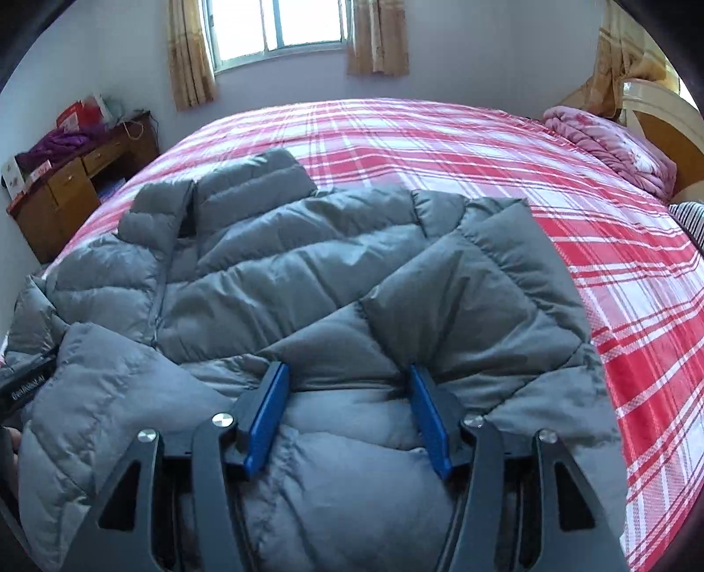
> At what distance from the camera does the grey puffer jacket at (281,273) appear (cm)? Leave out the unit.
13.1
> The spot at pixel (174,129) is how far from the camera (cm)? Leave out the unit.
137.4
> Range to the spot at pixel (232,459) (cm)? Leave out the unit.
6.1
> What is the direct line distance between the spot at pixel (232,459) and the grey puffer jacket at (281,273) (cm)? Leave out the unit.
9.2
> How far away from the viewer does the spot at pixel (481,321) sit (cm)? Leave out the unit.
10.0
